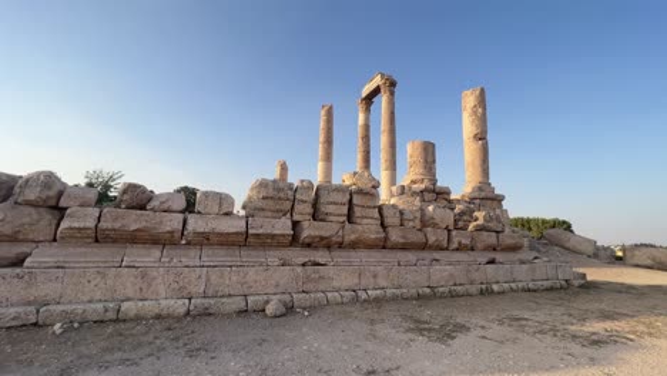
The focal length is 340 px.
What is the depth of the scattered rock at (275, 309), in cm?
476.8
